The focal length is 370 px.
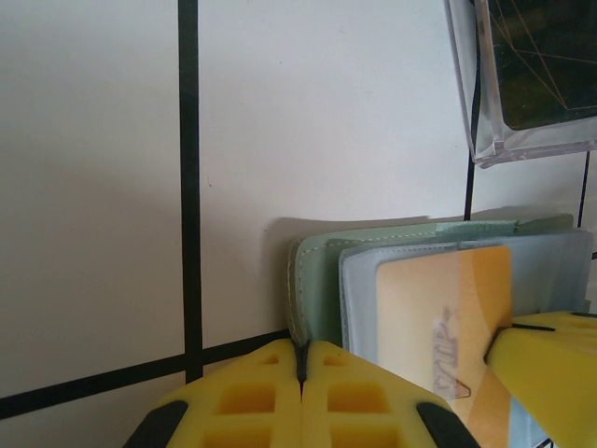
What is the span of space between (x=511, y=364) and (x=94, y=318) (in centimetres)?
12.3

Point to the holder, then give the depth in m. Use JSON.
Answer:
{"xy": [448, 317], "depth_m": 0.115}

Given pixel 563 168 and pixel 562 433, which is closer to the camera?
pixel 562 433

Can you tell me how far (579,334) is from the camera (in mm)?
118

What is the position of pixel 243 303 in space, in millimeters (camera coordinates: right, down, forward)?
(-12, 18, 87)

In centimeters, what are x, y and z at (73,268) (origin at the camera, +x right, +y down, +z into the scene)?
(-4.1, 0.8, 6.7)

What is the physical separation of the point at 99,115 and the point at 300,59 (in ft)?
0.152

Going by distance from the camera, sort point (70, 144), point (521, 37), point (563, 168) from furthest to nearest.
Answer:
point (563, 168), point (521, 37), point (70, 144)

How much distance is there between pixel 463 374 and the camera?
12.2 centimetres

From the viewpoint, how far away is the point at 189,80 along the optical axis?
0.242 feet

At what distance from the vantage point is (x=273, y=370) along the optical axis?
75 mm

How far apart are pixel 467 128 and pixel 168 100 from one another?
0.100 metres

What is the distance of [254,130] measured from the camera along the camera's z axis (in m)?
0.083

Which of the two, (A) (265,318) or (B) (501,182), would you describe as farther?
(B) (501,182)

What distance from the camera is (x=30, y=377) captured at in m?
0.065

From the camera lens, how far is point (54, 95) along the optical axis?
0.203 ft

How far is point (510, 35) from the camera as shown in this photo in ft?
0.361
